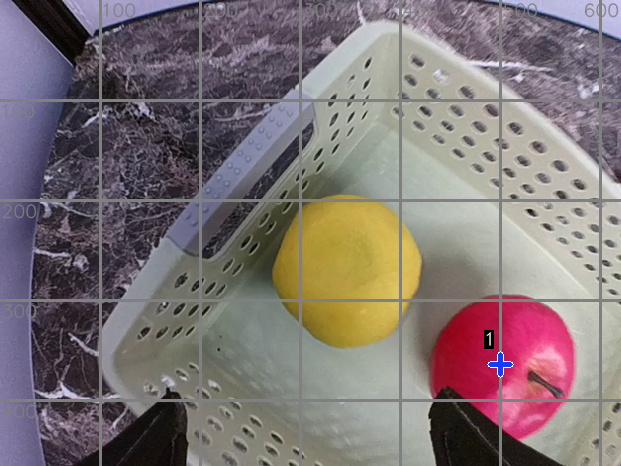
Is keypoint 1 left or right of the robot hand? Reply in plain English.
Keypoint 1 lies to the gripper's right.

